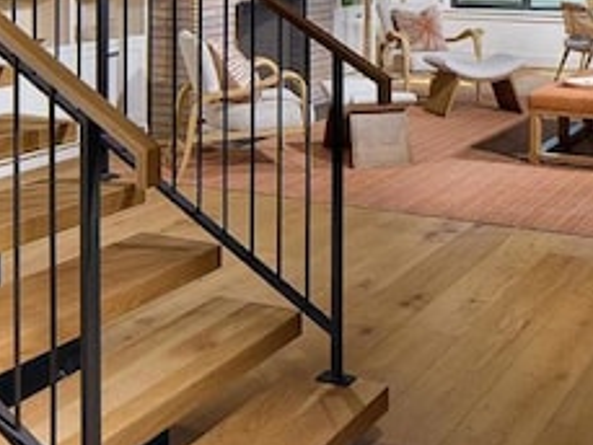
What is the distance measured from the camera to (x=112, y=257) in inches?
136

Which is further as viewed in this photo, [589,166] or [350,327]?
[589,166]

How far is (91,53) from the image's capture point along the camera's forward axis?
25.0 ft

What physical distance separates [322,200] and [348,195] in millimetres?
143

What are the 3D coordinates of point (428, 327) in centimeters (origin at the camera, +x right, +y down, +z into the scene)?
(45, 35, 439)

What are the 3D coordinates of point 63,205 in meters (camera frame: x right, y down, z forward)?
(-0.68, -0.05, 3.70)

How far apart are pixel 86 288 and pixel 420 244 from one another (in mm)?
3354

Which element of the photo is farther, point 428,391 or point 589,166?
point 589,166

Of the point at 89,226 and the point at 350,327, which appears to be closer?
the point at 89,226

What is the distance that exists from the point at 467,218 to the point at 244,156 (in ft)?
6.32

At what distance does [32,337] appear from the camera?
2897 mm

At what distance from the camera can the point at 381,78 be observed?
11.7ft

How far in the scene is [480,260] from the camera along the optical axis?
528cm

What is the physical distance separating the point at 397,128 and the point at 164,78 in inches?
64.5

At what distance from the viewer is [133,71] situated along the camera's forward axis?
315 inches

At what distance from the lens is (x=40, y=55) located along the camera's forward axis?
2312mm

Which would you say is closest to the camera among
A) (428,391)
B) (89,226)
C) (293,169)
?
(89,226)

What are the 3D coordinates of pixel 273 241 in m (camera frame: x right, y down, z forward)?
(-0.10, 0.08, 5.55)

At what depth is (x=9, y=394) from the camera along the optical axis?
9.68ft

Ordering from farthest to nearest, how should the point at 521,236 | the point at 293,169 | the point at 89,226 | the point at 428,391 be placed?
the point at 293,169 > the point at 521,236 > the point at 428,391 > the point at 89,226

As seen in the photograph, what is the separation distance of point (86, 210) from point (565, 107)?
5.13 metres

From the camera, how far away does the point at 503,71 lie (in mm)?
8958

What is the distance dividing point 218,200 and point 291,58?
3.01 metres
